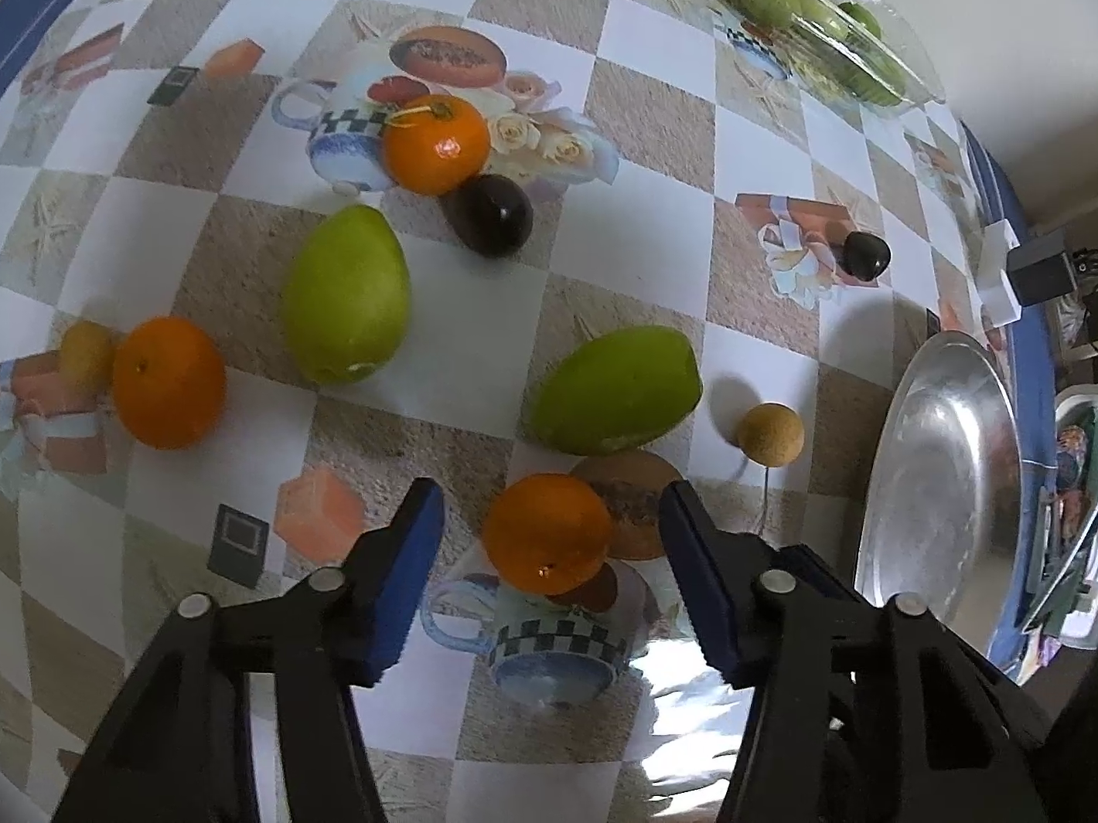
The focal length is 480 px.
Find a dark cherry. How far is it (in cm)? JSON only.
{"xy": [489, 214], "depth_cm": 14.5}
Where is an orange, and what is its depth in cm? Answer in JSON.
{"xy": [167, 367], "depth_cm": 10.1}
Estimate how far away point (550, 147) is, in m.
0.180
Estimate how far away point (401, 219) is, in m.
0.159
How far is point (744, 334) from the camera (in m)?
0.188
